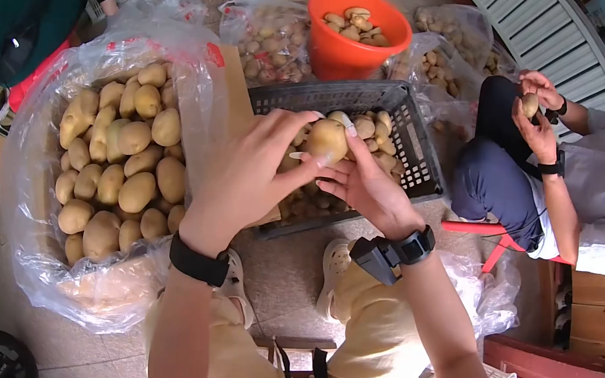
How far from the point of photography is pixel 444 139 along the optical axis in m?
1.001

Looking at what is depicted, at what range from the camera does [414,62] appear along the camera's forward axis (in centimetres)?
84.4

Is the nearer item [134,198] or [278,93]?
[134,198]

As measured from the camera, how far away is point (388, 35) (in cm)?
81.6

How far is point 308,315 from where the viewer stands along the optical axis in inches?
29.15

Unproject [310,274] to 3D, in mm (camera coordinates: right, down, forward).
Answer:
(24, 258, 766)

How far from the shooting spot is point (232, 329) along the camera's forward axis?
1.109 ft

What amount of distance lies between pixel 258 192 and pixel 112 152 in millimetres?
297

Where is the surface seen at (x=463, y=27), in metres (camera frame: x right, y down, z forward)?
(0.881, -0.952, 1.071)

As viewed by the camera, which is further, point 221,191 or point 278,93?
point 278,93

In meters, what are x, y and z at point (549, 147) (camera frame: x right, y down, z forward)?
(0.535, -0.117, 0.379)

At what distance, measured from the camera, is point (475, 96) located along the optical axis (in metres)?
1.071

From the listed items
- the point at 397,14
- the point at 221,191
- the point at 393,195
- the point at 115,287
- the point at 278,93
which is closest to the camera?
the point at 221,191

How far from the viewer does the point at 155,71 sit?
0.392 m

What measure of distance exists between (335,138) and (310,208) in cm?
50.5

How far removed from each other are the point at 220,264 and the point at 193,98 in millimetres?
269

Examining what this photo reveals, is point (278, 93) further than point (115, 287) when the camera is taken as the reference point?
Yes

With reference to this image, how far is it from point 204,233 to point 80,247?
0.297 m

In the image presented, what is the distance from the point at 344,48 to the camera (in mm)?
674

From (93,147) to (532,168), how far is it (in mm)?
1072

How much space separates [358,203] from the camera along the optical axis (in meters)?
0.324

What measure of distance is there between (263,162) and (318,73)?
0.746 m

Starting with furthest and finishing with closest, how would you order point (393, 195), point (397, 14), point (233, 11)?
point (233, 11), point (397, 14), point (393, 195)
